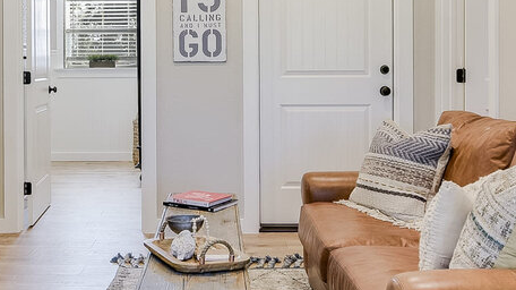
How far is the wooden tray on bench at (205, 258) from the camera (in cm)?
216.4
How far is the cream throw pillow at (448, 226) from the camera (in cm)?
209.2
